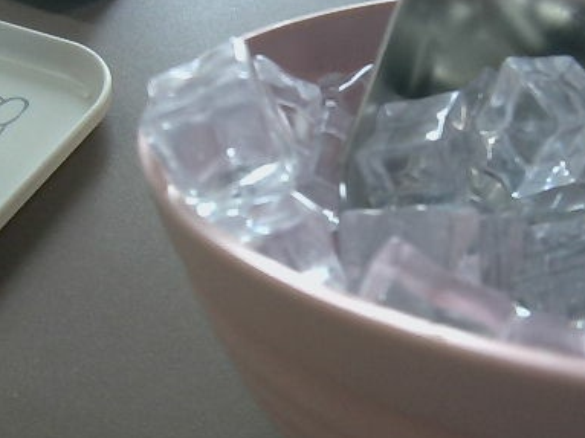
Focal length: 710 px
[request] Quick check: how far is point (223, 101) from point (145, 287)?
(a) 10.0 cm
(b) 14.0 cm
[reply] (a) 10.0 cm
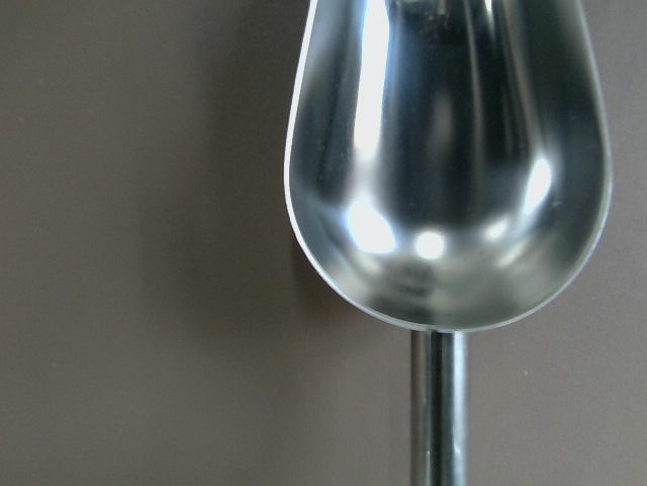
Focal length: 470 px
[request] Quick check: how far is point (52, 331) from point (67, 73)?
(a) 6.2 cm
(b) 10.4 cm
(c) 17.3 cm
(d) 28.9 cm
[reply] (b) 10.4 cm
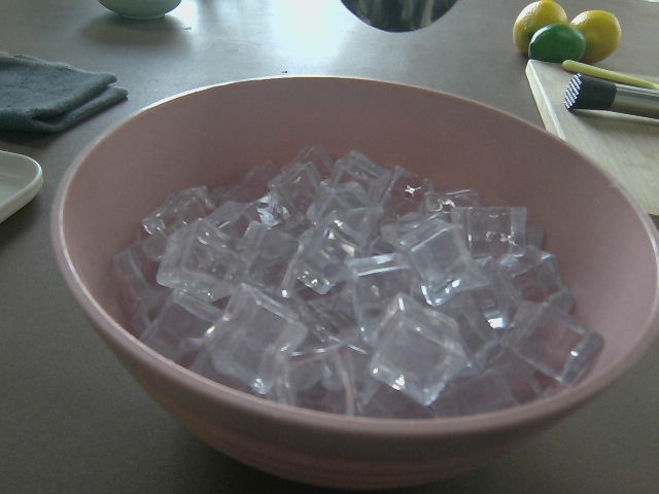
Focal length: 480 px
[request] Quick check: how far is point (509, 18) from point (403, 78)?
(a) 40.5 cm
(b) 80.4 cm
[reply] (a) 40.5 cm
